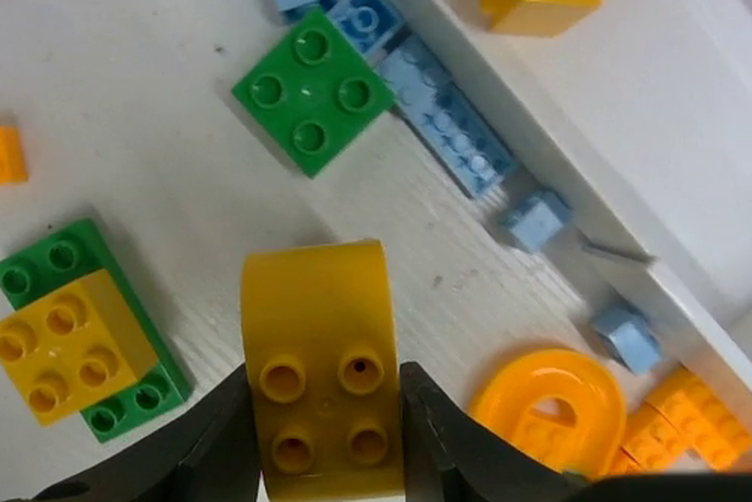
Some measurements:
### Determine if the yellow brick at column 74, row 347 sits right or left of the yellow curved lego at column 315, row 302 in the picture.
Left

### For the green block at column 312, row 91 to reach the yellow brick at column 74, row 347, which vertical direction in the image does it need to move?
Down

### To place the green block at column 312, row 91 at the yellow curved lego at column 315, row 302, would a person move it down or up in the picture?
Down

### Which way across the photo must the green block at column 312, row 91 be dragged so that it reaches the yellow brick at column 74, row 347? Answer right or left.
Left

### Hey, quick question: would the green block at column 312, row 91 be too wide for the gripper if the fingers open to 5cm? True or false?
False

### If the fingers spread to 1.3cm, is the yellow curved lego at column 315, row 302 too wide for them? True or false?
True

